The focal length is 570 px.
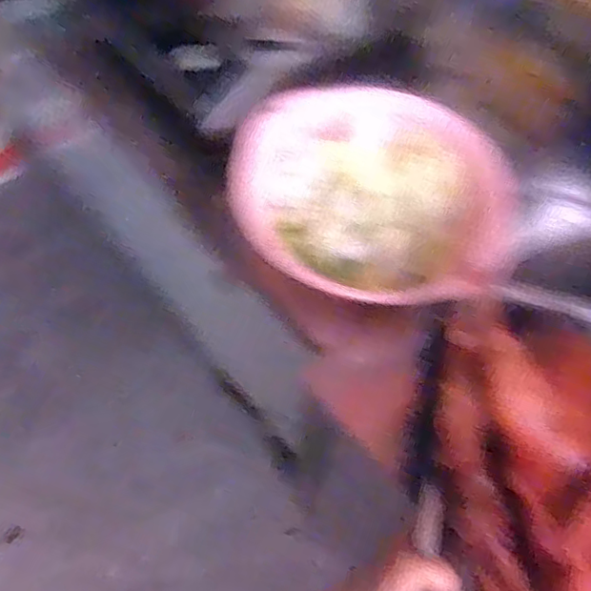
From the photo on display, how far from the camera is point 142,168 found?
4.979 ft

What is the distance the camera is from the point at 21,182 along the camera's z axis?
1592 mm

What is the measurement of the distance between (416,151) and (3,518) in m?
1.236

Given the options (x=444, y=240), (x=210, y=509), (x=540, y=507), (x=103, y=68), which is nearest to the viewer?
(x=540, y=507)

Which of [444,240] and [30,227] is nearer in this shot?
[444,240]

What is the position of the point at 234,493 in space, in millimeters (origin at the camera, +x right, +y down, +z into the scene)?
(-136, 448, 1295)

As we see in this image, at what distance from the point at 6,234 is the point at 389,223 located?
129.3 centimetres

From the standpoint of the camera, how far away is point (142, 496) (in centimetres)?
133.9

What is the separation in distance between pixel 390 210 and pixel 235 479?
892mm

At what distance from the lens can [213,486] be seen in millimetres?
1311

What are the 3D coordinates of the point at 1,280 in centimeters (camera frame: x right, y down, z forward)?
(-76.4, -3.8, 152.0)

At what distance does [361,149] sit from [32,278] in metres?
1.198

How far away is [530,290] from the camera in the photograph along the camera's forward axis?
50.2cm

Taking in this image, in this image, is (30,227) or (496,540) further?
(30,227)

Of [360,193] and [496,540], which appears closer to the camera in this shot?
[496,540]

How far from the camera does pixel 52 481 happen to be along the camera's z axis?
4.420 ft

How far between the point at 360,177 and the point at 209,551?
992 mm

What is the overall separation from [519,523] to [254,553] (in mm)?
1016

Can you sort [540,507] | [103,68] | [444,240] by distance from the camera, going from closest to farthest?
[540,507]
[444,240]
[103,68]

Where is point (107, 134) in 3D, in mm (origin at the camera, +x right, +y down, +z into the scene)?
(-498, -426, 1553)

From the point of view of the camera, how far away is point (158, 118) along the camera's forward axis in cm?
144.8

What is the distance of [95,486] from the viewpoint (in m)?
1.349

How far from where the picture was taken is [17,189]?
5.200 ft
